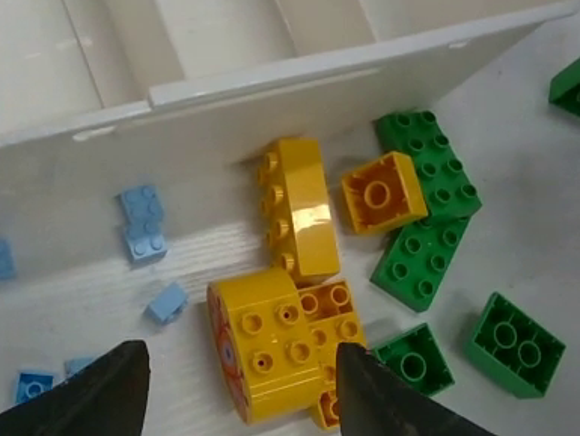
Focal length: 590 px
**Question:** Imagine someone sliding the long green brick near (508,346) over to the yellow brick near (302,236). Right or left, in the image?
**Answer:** Left.

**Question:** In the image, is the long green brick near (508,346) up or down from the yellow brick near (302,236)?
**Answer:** Down.

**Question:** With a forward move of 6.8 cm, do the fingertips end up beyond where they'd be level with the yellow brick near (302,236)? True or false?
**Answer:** False.

